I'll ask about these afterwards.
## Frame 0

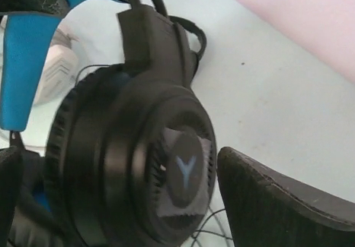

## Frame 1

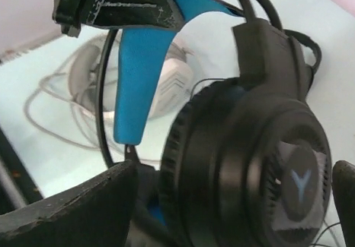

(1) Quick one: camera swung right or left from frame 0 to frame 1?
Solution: Left
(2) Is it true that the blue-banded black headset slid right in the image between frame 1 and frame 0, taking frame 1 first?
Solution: No
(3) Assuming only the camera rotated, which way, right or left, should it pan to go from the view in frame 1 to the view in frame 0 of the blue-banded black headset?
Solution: Right
